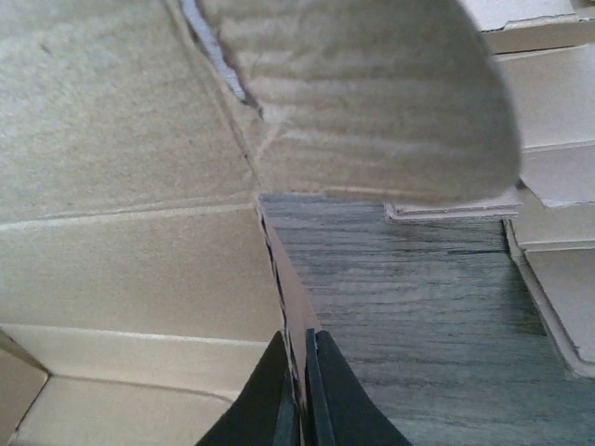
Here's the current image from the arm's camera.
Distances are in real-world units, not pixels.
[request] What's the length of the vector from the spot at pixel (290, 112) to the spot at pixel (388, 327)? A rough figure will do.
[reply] 15 centimeters
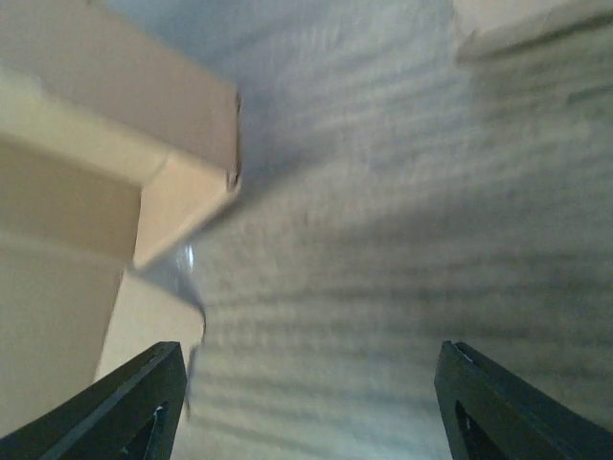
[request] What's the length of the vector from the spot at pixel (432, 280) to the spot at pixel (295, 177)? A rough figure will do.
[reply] 8 centimeters
